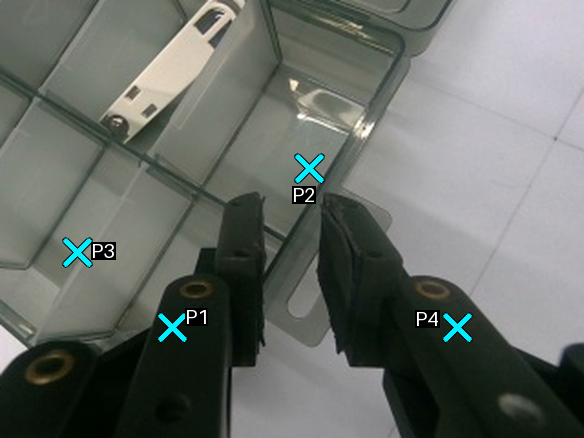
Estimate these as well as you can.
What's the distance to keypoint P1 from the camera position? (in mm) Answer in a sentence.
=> In camera coordinates, keypoint P1 has a depth of 60 millimeters.
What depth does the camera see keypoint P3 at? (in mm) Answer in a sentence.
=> Keypoint P3 has a depth from the camera of 156 millimeters.
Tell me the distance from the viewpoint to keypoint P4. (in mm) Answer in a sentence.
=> In this image, the depth of keypoint P4 is roughly 63 millimeters.
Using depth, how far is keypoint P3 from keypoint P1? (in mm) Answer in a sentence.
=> Keypoint P3 and keypoint P1 are 118 millimeters apart.
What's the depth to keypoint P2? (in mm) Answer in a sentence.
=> From where the picture was taken, keypoint P2 is about 149 millimeters away.
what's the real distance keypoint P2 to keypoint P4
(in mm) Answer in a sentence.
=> The straight-line distance between keypoint P2 and keypoint P4 is 95 millimeters.
